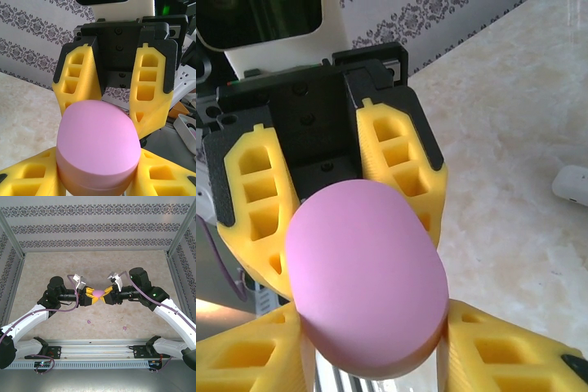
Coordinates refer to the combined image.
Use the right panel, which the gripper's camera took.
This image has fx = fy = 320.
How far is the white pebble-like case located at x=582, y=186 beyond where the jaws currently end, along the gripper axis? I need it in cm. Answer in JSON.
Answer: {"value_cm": 26.8}
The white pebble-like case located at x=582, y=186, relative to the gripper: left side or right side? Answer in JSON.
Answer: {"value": "right"}
